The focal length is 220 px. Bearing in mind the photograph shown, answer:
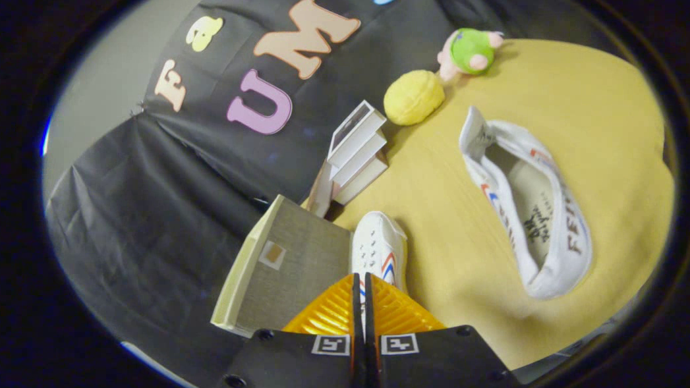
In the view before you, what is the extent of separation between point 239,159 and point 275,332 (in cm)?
117.1

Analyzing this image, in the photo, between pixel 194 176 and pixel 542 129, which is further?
pixel 194 176

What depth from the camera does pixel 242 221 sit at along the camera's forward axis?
997mm

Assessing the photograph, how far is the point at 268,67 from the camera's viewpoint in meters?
0.745

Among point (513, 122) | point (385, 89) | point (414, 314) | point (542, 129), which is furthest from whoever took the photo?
point (385, 89)

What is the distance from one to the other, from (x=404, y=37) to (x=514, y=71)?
53.1 cm

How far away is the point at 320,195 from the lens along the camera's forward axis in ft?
1.735

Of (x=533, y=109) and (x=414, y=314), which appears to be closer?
(x=414, y=314)

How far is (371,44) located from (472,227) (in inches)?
32.57

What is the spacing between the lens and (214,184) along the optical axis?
3.292 feet

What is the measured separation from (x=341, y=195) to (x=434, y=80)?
0.380m

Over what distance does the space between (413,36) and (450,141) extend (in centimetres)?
63.4

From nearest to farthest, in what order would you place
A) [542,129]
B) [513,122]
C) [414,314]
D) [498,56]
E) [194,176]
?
[414,314] < [542,129] < [513,122] < [498,56] < [194,176]

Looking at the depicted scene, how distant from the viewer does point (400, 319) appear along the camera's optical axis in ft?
0.276

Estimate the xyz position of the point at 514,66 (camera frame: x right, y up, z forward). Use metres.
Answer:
(0.343, 0.309, 0.263)

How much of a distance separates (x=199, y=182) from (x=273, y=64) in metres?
0.769

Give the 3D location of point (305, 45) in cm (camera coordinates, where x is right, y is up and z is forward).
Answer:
(-17.9, 68.8, 66.4)

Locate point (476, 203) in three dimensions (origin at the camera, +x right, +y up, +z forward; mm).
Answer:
(153, -14, 219)

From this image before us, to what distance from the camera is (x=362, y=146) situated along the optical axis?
46.3 centimetres

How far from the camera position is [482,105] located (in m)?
0.303

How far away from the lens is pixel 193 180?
0.965 metres

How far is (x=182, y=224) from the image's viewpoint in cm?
78.7

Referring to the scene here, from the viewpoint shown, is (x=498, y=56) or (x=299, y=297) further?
(x=498, y=56)
